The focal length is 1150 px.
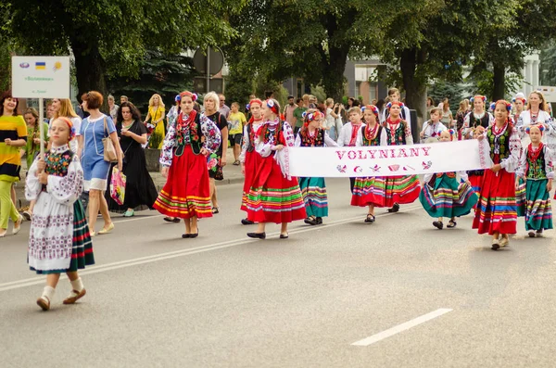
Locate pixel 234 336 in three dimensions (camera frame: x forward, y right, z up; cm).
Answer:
(788, -30, -105)

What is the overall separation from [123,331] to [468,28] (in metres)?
34.9

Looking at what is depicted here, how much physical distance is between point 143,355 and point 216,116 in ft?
32.2

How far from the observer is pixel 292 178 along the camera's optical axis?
1421 centimetres

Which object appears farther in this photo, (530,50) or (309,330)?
(530,50)

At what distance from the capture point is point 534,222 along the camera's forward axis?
14.1 meters

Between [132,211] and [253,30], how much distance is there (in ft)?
58.4

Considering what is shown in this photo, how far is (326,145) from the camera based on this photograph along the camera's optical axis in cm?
1616

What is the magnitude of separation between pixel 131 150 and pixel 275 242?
4.41 m

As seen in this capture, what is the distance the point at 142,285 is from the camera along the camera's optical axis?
33.8 feet

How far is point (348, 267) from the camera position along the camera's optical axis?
37.3 ft

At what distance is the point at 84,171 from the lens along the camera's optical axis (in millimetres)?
14562

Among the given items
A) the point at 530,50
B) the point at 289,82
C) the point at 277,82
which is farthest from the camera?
the point at 289,82

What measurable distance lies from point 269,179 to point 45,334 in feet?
20.4

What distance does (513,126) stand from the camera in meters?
13.1

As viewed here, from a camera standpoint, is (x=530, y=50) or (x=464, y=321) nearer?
(x=464, y=321)

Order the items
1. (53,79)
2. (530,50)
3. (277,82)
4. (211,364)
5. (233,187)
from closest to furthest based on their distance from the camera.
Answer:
(211,364), (53,79), (233,187), (277,82), (530,50)

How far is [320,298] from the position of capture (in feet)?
31.0

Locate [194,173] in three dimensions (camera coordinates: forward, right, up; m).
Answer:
(13.85, -1.01, 0.12)

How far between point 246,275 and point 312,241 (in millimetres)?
2928

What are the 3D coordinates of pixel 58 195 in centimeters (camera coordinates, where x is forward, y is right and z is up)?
(895, -171, -9)

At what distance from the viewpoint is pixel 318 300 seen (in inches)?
368

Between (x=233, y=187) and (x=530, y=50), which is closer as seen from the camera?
(x=233, y=187)
